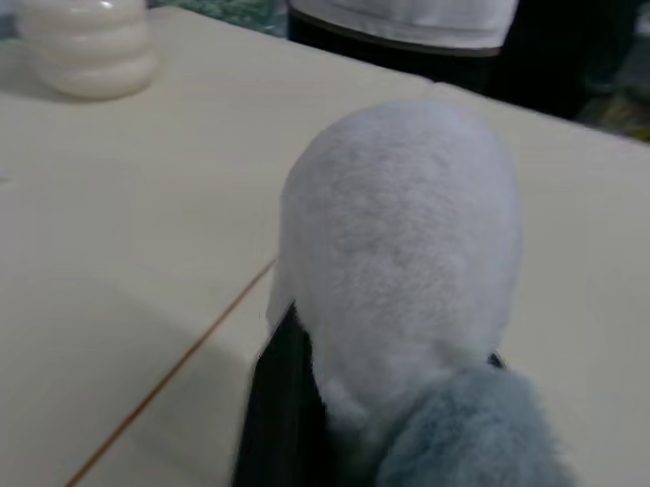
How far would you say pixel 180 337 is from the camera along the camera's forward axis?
180 mm

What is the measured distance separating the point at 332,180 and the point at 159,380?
0.455 ft

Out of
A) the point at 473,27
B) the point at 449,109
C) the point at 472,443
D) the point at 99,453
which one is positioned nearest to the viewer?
the point at 472,443

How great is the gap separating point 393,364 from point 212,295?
0.518 feet

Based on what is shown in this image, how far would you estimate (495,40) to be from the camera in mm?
619

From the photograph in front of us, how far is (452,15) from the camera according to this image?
22.98 inches

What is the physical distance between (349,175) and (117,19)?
0.344 meters

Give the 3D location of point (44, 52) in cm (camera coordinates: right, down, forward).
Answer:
(-21.1, -14.5, 29.7)

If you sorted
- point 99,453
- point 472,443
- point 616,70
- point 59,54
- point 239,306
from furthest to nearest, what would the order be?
point 616,70 > point 59,54 > point 239,306 > point 99,453 > point 472,443

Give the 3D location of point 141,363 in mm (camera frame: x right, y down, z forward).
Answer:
(-78, 50, 169)

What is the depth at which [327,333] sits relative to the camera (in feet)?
0.198

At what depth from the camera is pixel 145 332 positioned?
180 millimetres

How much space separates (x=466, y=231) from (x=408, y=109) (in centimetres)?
2.4

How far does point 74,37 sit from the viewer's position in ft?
0.973

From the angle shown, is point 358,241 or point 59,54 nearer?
point 358,241

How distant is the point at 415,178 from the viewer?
0.198 ft

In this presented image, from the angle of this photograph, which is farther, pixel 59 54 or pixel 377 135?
pixel 59 54

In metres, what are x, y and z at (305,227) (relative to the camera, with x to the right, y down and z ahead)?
(-0.003, -0.003, 0.066)

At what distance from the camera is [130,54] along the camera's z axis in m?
0.333

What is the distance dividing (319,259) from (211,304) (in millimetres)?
146

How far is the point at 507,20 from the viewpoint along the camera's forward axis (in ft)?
1.998

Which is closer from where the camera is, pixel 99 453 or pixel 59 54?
pixel 99 453

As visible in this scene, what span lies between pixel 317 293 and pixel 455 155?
3.1 cm
